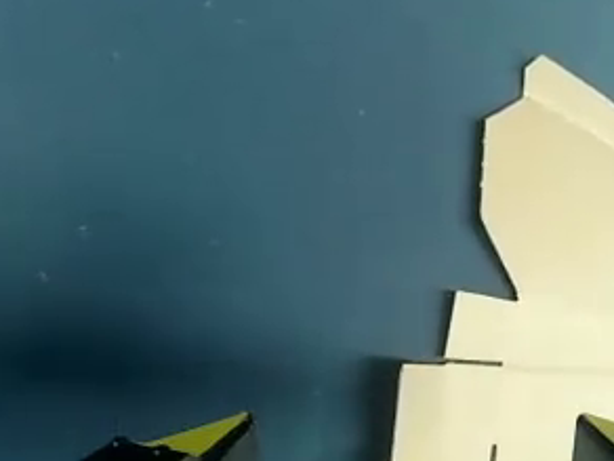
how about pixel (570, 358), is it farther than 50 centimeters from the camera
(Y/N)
N

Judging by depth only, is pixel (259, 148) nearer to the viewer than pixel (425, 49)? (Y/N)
Y

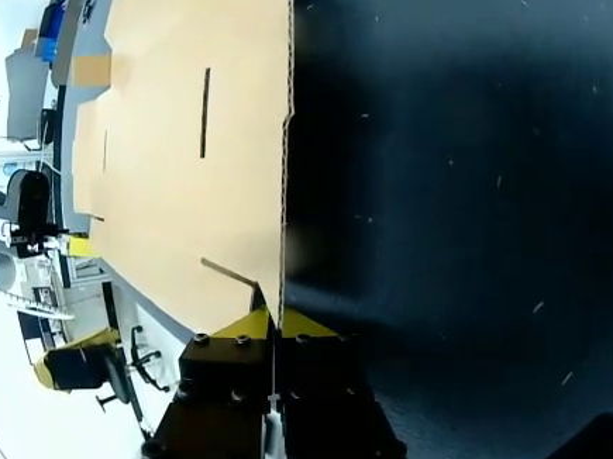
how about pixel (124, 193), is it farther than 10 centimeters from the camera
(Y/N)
Y

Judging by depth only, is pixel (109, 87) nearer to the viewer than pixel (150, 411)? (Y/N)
Y

